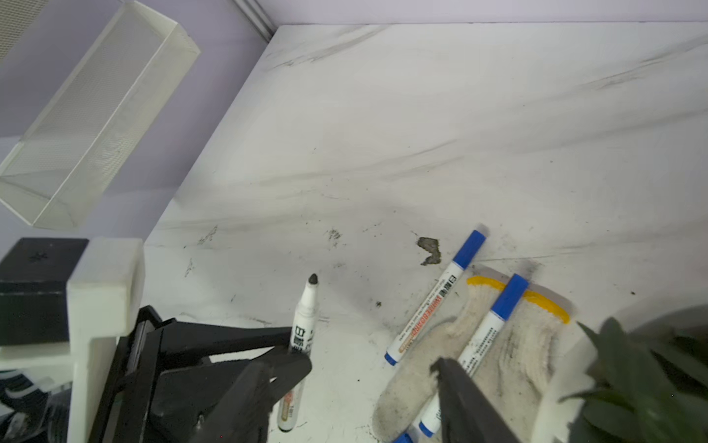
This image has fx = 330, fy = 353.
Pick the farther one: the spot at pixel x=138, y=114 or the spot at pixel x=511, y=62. spot at pixel x=138, y=114
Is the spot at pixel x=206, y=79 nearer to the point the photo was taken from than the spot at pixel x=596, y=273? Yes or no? no
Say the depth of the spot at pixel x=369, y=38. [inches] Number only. 19.8
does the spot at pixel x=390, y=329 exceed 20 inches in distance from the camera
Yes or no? no
